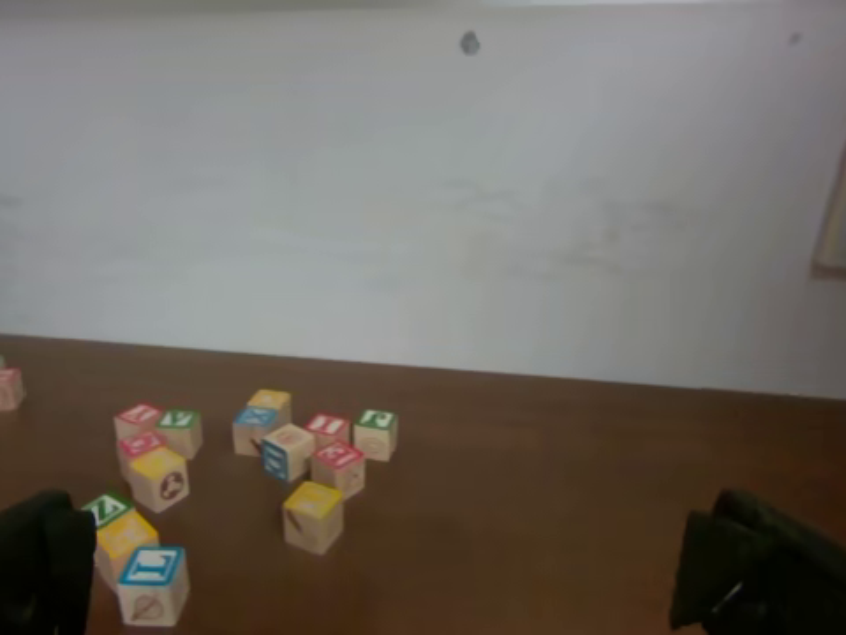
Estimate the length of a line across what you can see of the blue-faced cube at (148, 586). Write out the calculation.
Real span: about 3.8 cm
Edge pixels: (118, 586), (187, 586)
Span in the image = 187 - 118 = 69 px
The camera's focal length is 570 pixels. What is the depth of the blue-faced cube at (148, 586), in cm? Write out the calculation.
Distance = focal length * real span / span in the image = 570 * 3.8 / 69 = 31.4 cm
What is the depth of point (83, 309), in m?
0.70
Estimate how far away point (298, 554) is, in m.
0.38
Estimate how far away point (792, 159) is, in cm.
51.8
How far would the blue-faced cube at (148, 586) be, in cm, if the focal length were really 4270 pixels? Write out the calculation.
Distance = focal length * real span / span in the image = 4270 * 3.8 / 69 = 235.2 cm
